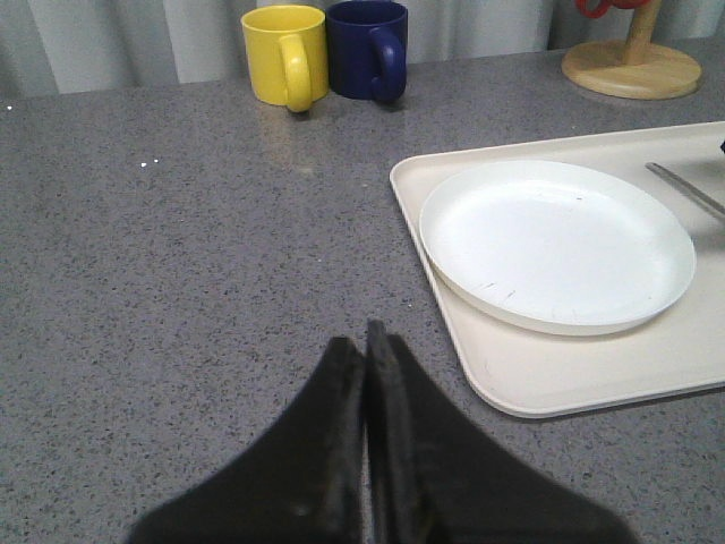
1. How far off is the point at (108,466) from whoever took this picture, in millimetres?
The camera is 287 millimetres from the point at (108,466).
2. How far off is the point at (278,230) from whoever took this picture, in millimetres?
The camera is 436 millimetres from the point at (278,230).
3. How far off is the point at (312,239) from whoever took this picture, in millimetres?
The camera is 427 millimetres from the point at (312,239).
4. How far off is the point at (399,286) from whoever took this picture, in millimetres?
The camera is 385 millimetres from the point at (399,286).
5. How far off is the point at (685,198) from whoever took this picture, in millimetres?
The camera is 454 millimetres from the point at (685,198).
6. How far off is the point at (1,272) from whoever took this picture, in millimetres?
The camera is 407 millimetres from the point at (1,272).
